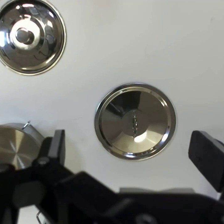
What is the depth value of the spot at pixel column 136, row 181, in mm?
312
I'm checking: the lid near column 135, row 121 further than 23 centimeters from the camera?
Yes
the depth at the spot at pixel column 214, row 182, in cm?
14.2
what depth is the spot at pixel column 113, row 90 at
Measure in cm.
28.9
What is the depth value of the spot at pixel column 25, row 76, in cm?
28.2
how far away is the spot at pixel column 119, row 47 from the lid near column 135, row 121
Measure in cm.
9.4
